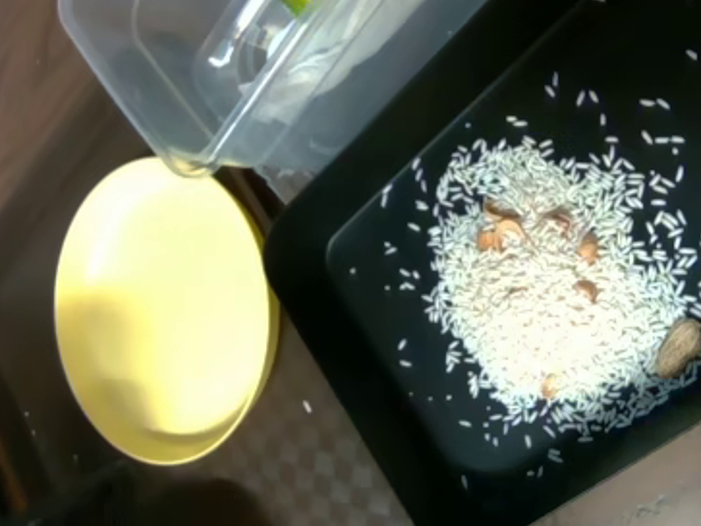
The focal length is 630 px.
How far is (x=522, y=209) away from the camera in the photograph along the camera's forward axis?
0.29 m

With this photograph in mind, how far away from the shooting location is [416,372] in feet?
1.06

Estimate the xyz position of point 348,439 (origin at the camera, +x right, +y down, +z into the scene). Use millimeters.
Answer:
(0, 98, 345)

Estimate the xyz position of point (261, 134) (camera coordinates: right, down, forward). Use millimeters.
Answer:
(-36, -55, 279)

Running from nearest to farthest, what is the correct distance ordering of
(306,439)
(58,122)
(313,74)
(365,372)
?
(313,74), (365,372), (306,439), (58,122)

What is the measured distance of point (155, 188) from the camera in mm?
422

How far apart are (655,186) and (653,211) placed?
1.1 centimetres

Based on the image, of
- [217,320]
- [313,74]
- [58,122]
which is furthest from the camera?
[58,122]

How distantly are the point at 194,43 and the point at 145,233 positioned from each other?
0.426 feet

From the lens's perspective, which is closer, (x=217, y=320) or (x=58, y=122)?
(x=217, y=320)

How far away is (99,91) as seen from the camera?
0.46 metres

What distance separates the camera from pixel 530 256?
0.946 feet

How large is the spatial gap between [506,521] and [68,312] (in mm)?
334

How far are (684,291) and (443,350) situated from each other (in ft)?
0.39

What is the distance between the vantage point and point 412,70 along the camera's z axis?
323 millimetres

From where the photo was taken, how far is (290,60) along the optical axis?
254 millimetres

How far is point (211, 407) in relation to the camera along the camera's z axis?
0.40m

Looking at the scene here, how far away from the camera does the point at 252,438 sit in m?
0.38

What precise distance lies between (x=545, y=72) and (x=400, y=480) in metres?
0.20

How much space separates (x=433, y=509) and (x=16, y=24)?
1.557ft

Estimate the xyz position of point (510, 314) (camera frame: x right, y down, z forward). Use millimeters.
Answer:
(77, 25, 294)

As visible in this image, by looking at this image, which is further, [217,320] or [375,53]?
[217,320]

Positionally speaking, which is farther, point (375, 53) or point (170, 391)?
point (170, 391)
